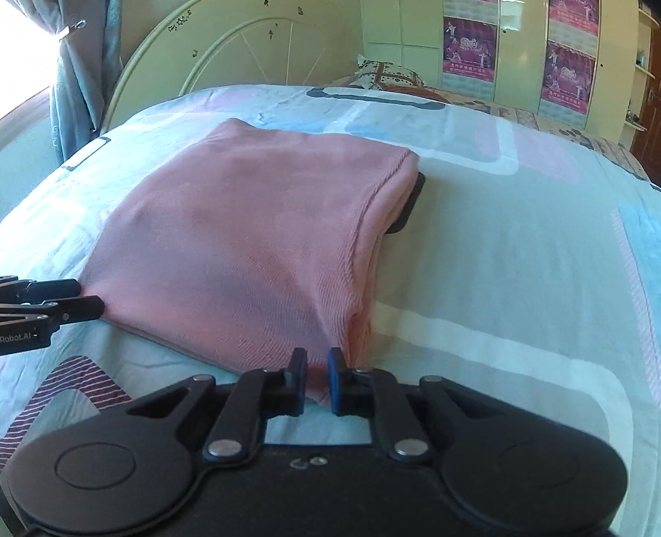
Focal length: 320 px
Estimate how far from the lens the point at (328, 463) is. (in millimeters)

From the lens, the point at (328, 463) is about 51 mm away.

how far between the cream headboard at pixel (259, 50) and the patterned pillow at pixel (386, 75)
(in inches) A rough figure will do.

The cream headboard at pixel (259, 50) and the patterned pillow at pixel (386, 75) sit about 25 in from each other.

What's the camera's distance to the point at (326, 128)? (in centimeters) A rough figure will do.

The depth of the point at (326, 128) is 40 cm.

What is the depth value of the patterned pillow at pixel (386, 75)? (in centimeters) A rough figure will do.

The patterned pillow at pixel (386, 75) is at a depth of 135 cm.

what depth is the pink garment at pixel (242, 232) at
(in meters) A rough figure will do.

The camera is separated from the pink garment at pixel (242, 232) by 0.21 m.

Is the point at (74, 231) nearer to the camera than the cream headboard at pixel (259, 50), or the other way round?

Weighing the cream headboard at pixel (259, 50) against the point at (74, 231) for camera distance, the nearer is the point at (74, 231).

